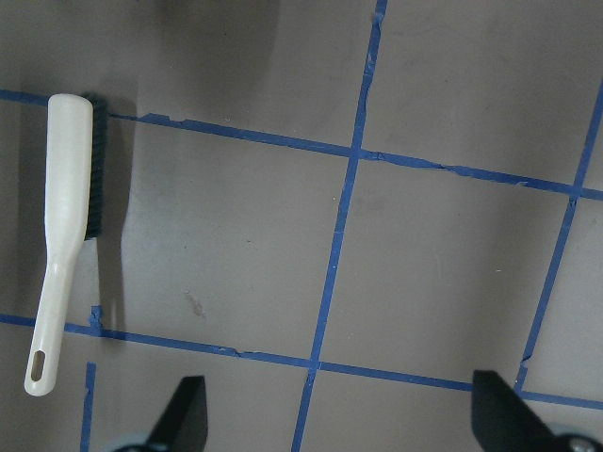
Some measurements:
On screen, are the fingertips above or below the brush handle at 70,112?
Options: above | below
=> below
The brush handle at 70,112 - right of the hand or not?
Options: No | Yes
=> No
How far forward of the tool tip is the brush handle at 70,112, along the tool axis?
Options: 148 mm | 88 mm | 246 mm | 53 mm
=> 246 mm
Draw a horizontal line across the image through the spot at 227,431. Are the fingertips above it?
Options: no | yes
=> yes
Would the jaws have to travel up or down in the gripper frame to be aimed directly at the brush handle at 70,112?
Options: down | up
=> up
